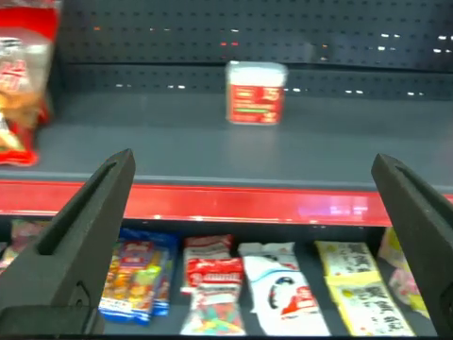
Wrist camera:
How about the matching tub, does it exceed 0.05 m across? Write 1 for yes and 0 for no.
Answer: 1
